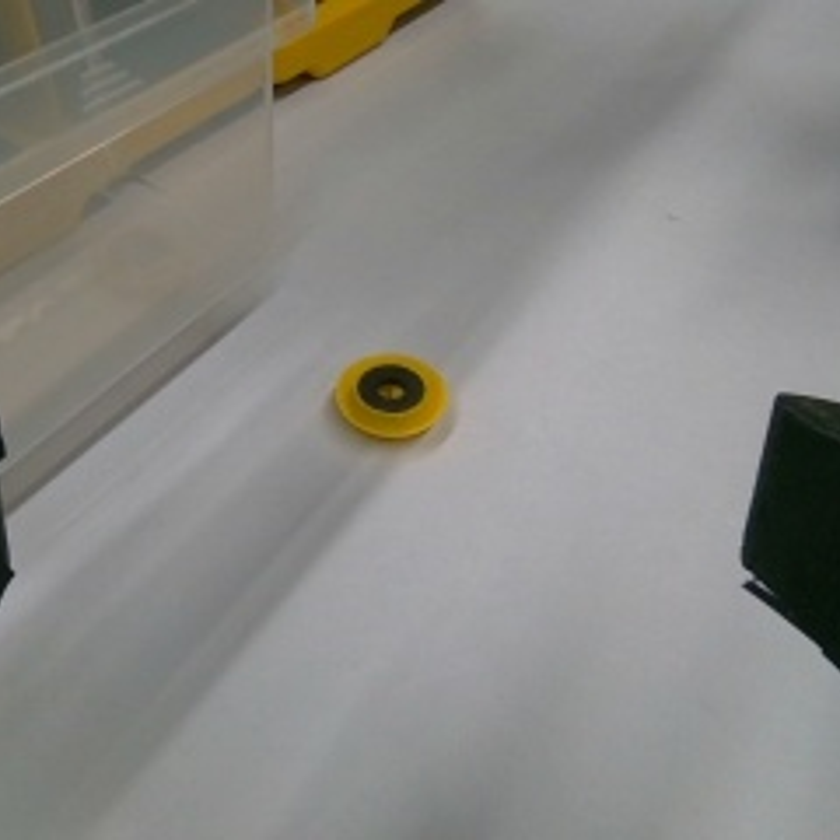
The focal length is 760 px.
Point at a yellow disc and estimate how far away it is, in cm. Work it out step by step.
Position in the image: (390, 393)
Edges: (337, 397), (446, 397)
Size in pixels = 446 − 337 = 109 px
Actual size ≈ 2.9 cm
Depth = focal length × actual size ÷ size in pixels = 760 × 2.9 ÷ 109 = 20.2 cm
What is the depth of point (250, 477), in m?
0.191
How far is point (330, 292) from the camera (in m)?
0.240
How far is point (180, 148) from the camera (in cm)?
16.1
